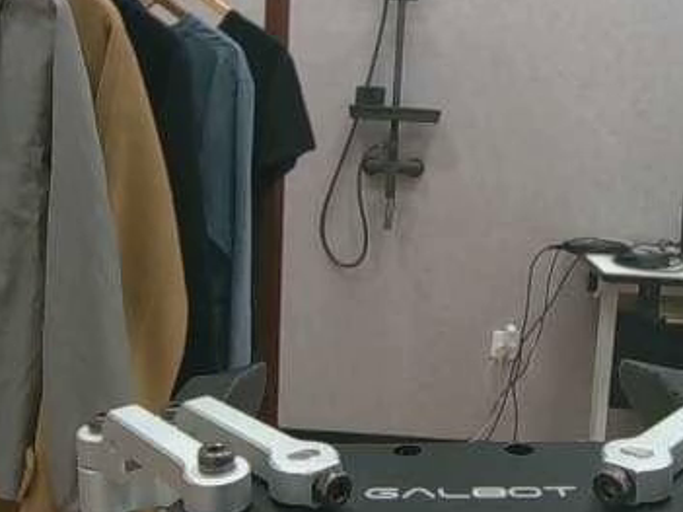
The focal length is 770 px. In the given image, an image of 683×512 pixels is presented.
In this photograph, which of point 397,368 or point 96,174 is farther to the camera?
point 397,368

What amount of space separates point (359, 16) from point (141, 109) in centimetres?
156.2

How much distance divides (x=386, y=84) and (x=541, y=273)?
2.568ft

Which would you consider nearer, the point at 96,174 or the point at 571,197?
the point at 96,174

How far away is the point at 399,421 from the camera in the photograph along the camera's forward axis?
8.490 feet

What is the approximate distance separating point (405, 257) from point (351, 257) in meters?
0.177

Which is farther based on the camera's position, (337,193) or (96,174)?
(337,193)

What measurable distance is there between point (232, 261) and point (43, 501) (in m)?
0.410

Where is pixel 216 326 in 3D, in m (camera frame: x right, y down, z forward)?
(-0.185, 0.104, 1.187)

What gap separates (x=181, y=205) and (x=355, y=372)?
157.7 cm

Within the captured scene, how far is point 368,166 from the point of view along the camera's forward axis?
2.407 metres

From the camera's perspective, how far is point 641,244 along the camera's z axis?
237.6cm

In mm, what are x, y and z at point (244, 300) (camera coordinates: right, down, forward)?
(-147, 68, 1204)

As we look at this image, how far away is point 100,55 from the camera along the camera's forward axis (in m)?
0.943

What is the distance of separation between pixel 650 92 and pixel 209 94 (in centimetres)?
165.5

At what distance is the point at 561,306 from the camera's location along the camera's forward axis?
243.0 cm

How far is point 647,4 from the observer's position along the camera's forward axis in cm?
226.9

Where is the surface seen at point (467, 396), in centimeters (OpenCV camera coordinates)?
(42.0, 46.1, 254.6)

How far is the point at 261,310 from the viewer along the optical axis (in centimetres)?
167.1

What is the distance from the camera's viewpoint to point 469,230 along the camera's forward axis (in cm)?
245.3

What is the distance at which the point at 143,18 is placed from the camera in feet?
3.598
